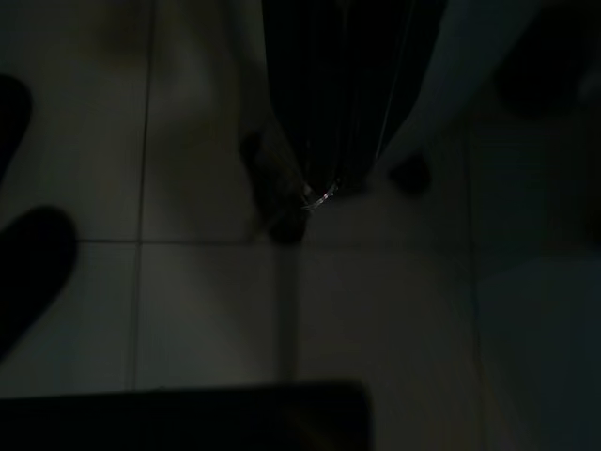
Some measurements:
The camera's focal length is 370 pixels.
Between the spot at pixel <154, 212> and the spot at pixel <154, 169>, how far is it? [metres] A rough figure will do. Leave out the unit.
0.07
Between the spot at pixel <332, 174> and the spot at pixel <116, 274>, how far is it? [metres] A rough figure will do. Leave out the unit.
0.55
Between the spot at pixel <587, 245> and the spot at pixel <112, 270>, how far is it? [metres] A rough figure will do. Leave out the unit.
0.95
Could you estimate how far the spot at pixel <116, 274> is from the camera? [metres] A rough figure will do. Leave out the unit.
0.55
Looking at this photo, what's the depth of the spot at pixel <112, 270>? [metres] A rough figure will do. Leave out the unit.
0.55
Depth check: which is nearer the camera, the spot at pixel <332, 174> or the spot at pixel <154, 212>?
spot at pixel <332, 174>
Depth comparison between the spot at pixel <154, 169> and the spot at pixel <587, 245>: which is farther?
spot at pixel <587, 245>
how far away is the spot at pixel <146, 91> from the camera in this shot
[metres] A rough figure will do. Leave out the unit.
0.59
